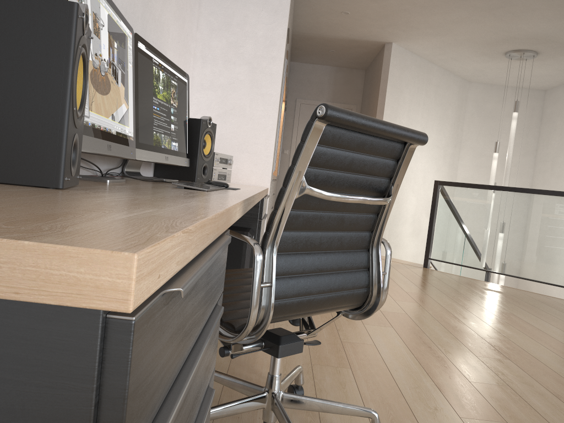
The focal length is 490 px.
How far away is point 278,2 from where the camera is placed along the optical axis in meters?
3.26

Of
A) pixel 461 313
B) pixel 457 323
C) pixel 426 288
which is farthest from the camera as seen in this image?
pixel 426 288

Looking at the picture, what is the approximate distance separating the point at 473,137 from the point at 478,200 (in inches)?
120

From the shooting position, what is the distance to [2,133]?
0.84m

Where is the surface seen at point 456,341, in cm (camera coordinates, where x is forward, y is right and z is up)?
(282, 101, -75)

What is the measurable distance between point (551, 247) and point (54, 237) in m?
5.12

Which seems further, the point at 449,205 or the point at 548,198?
the point at 449,205

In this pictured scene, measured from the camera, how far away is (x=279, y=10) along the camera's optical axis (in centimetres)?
326

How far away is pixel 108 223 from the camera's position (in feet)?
1.57

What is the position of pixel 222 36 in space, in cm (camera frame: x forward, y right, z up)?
(327, -40, 118)

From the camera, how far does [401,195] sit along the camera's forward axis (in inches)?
268

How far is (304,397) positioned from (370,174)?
0.70 meters

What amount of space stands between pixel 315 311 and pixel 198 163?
1.38 meters

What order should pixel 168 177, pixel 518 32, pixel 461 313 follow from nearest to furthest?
pixel 168 177, pixel 461 313, pixel 518 32

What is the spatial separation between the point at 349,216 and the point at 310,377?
0.96 meters

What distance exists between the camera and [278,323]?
109 inches

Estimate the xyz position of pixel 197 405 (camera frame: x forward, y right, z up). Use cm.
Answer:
(76, -13, -30)

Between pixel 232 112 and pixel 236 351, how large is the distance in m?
2.22

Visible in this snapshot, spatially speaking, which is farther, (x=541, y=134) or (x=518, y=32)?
(x=541, y=134)

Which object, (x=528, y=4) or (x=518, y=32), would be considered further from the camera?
(x=518, y=32)

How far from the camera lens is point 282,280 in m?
1.24

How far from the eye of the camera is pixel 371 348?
252 centimetres

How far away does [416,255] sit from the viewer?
7301 millimetres
